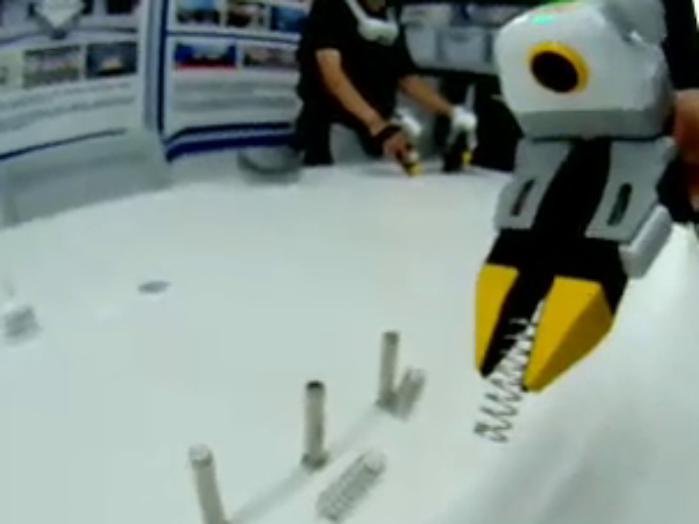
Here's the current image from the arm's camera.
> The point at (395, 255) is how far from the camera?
Approx. 700mm.
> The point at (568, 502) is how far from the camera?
Approx. 257mm.
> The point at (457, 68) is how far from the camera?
Approx. 2613mm.
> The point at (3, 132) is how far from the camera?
Approx. 1628mm.
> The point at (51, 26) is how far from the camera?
Approx. 1639mm.
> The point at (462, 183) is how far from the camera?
Approx. 1422mm.
